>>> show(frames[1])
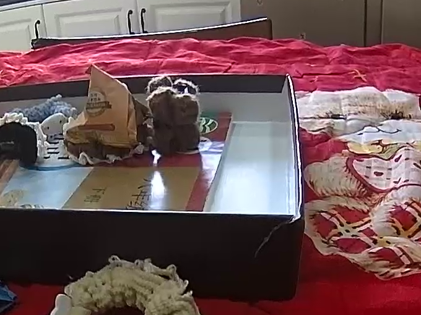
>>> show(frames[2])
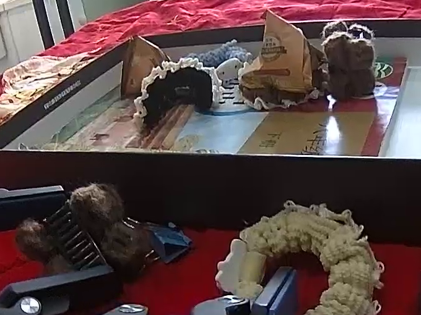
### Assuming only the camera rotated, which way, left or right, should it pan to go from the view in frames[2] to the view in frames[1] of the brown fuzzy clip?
right

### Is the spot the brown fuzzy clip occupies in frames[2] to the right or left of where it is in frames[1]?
right

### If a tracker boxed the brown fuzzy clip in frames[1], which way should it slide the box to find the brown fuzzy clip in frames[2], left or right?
right

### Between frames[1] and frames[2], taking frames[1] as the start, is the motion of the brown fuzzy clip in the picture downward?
no

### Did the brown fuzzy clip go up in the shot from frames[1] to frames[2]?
yes

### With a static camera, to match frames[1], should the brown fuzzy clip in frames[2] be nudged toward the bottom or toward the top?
toward the bottom

